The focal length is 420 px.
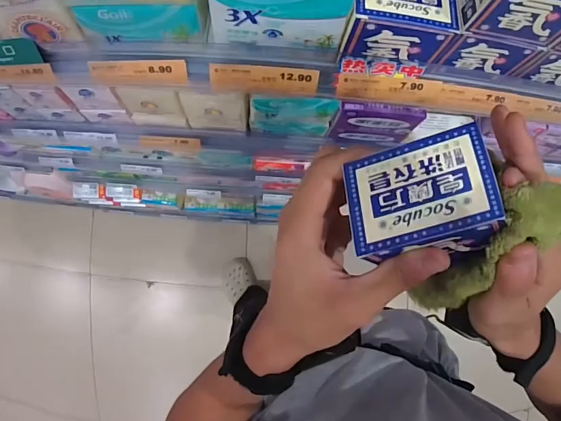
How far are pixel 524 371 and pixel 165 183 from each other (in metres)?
0.950

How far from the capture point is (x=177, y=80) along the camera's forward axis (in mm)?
334

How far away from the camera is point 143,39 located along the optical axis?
294 mm

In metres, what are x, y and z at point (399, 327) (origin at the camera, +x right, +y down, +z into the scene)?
(0.153, 0.158, 0.525)

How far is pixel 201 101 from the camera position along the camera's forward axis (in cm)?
46.2

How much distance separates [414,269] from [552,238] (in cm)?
7.3

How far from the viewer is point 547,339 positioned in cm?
27.5

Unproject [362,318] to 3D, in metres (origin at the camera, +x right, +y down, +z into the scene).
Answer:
(0.044, 0.061, 0.227)

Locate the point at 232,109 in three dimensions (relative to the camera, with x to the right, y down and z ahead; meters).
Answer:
(-0.057, -0.115, 0.472)

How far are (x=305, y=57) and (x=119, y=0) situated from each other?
152mm

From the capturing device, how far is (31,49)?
0.299 meters

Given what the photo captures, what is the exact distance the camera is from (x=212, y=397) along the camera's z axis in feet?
1.036

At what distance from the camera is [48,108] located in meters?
0.490

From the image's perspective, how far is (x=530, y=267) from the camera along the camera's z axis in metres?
0.187

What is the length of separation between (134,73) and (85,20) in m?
0.069

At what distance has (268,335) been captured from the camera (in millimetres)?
266
